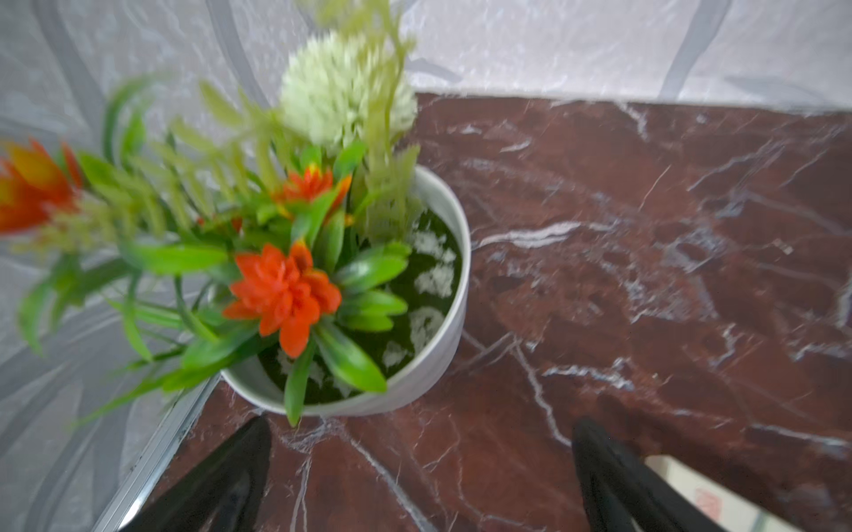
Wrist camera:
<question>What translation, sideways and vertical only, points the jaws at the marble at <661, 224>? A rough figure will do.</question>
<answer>20 centimetres right; 0 centimetres up</answer>
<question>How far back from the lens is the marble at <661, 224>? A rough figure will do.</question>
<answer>25 centimetres</answer>
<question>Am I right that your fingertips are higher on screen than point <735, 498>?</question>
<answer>yes</answer>
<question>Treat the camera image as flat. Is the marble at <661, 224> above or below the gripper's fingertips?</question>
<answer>above</answer>
